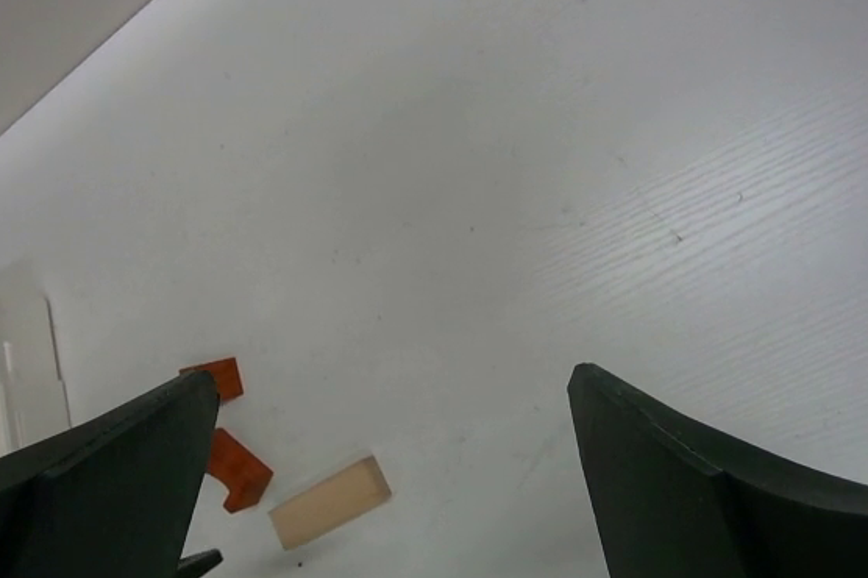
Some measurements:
> To grasp the light tan wooden block at (353, 491), what opening width is needed?
a: 3 centimeters b: 6 centimeters
a
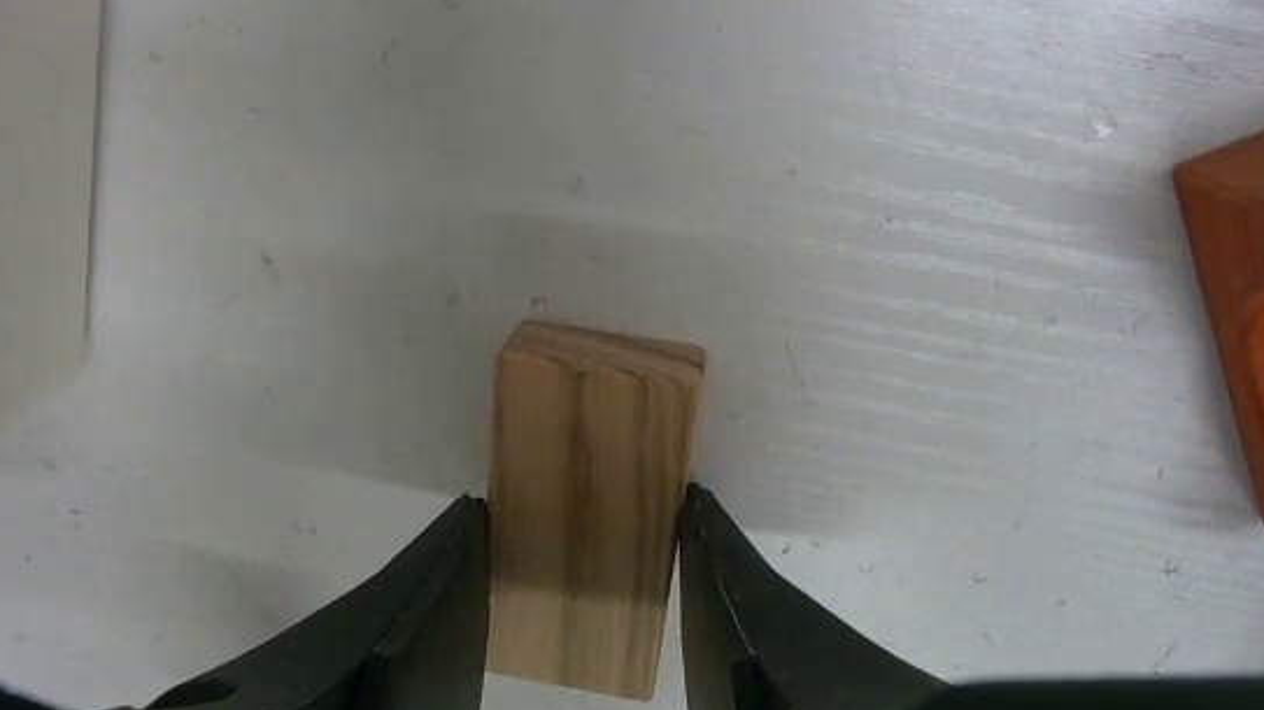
> To grasp the small tan block at (597, 408), what opening width is needed, in centimetres?
3 centimeters
